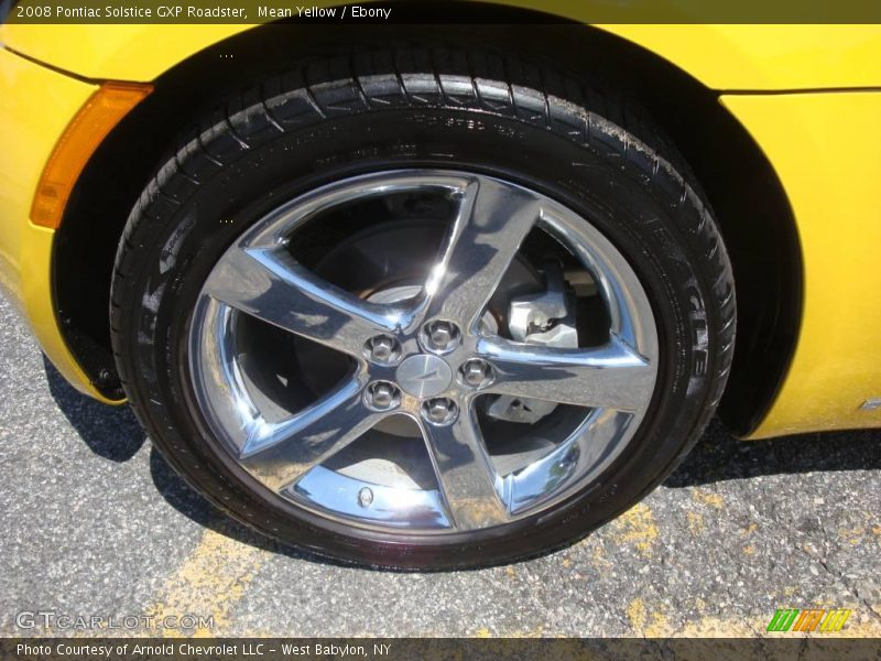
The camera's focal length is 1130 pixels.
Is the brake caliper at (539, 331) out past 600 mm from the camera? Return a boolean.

true

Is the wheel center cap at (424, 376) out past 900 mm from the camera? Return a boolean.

true

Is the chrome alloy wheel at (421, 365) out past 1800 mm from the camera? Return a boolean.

false

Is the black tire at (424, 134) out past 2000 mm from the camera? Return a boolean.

false

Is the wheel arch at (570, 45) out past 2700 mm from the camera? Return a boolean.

false

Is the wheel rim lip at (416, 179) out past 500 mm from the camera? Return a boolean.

true

